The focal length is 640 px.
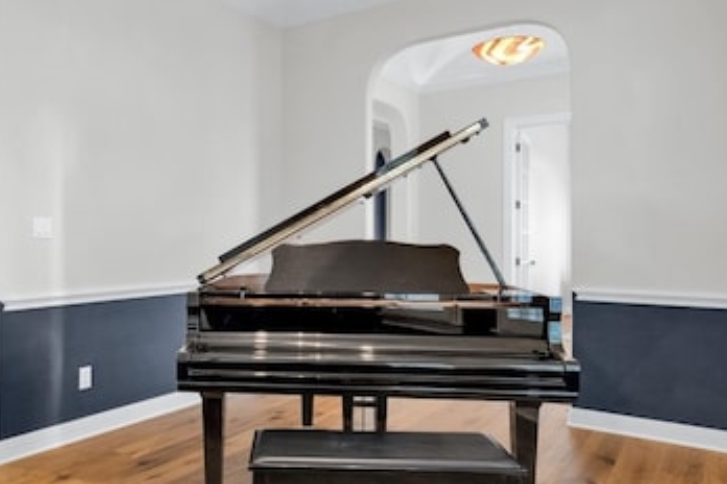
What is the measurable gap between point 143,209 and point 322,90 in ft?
5.97

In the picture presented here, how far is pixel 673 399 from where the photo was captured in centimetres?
379

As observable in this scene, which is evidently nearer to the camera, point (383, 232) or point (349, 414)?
point (349, 414)

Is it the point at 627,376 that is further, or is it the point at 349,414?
the point at 627,376

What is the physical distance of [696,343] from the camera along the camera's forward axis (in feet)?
12.3

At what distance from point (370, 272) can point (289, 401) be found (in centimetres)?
197

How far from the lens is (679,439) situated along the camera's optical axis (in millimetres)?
3738

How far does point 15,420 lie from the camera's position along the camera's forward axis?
302cm

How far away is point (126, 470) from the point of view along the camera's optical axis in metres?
2.93

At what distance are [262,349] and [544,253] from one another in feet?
21.7

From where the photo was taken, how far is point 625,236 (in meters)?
3.94

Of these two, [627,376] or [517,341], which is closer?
[517,341]

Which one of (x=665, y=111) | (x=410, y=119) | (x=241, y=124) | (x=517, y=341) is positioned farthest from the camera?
(x=410, y=119)

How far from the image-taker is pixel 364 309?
242 centimetres

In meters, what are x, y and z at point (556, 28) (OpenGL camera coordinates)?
(1.13, 1.29, -4.14)

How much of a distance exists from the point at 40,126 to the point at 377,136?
605 centimetres

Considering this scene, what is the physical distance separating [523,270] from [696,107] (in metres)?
3.45

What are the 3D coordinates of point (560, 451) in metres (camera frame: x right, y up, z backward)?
(1.00, -1.10, -3.52)

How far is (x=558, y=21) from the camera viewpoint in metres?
4.13

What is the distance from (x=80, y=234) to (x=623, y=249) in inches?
121

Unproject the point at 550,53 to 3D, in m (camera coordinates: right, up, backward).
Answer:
(1.82, 1.88, -6.85)

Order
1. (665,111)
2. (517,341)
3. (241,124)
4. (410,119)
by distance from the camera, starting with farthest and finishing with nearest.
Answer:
(410,119) > (241,124) > (665,111) > (517,341)

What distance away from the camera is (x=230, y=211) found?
4.59 metres
